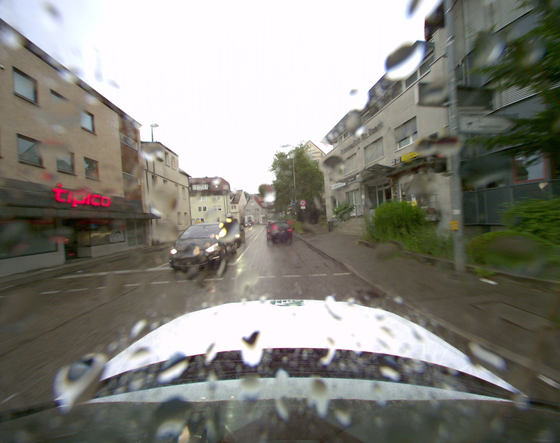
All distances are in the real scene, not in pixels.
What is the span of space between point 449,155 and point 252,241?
13.5 meters

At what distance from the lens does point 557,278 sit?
147 inches

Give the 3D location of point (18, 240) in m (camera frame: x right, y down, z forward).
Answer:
(-10.38, 0.78, 8.18)

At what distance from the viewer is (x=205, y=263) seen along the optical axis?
6770 millimetres

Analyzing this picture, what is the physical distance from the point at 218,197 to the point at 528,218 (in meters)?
59.8

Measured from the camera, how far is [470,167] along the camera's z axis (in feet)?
36.2

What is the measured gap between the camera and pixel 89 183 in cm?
1166

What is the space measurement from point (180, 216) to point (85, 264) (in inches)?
546

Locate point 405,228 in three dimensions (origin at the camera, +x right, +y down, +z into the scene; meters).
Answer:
(4.26, 0.27, 7.37)

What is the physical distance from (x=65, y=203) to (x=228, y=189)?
4748cm

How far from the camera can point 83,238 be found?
37.8 feet

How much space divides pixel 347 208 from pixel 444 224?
7801 mm

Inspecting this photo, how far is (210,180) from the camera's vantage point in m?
57.8

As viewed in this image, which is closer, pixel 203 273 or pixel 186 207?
pixel 203 273

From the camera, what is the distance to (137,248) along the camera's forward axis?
15.0m

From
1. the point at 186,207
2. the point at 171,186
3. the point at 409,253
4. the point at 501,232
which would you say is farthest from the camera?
the point at 186,207

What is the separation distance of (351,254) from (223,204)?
50721mm

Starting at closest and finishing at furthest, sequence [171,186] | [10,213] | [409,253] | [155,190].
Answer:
[409,253] < [10,213] < [155,190] < [171,186]

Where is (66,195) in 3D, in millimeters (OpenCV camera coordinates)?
(-9622, -1078, 9291)

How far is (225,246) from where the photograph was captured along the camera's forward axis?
7797mm

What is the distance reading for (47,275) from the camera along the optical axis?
7670 mm

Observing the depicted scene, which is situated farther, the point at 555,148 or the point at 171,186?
the point at 171,186

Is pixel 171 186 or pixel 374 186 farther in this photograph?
pixel 171 186
